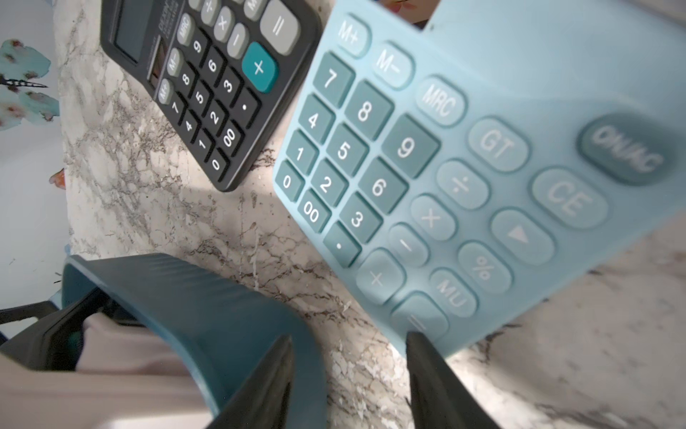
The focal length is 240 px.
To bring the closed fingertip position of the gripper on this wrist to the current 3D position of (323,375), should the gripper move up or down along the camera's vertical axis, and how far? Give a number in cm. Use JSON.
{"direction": "down", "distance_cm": 3.0}

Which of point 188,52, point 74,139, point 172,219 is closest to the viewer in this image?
point 188,52

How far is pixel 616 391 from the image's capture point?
7.8 cm

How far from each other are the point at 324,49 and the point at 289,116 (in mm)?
49

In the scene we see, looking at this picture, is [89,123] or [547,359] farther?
[89,123]

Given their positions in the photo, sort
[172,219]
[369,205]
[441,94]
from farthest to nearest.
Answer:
1. [172,219]
2. [369,205]
3. [441,94]

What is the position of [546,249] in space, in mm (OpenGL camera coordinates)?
(56, -9, -67)

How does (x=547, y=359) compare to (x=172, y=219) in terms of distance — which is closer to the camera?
(x=547, y=359)

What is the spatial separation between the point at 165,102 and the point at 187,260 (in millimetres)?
125

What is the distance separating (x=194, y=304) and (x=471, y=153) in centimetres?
14.1

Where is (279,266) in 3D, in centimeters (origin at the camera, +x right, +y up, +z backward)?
(-4.2, -3.2, -15.6)

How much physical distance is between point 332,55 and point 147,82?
0.16 metres

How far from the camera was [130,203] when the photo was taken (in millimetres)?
280

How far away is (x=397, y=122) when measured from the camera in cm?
8.5

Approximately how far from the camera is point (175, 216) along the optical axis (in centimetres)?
22.6

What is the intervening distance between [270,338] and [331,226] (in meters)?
0.06

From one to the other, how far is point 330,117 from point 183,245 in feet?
0.65

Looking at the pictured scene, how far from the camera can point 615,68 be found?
54 millimetres

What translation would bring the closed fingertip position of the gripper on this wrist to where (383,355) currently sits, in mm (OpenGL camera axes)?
(19, -17, -27)

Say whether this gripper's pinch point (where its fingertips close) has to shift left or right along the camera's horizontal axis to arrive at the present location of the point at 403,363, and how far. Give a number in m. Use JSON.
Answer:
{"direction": "right", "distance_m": 0.028}

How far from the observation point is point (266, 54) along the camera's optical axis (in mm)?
124

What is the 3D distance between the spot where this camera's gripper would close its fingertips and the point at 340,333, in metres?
0.04

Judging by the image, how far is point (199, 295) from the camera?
0.448 feet

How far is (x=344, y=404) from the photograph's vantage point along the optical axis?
0.14 m

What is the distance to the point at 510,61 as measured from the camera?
6.4 centimetres

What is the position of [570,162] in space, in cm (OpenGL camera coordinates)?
(5.8, 1.2, -6.1)

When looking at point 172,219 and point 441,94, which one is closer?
point 441,94
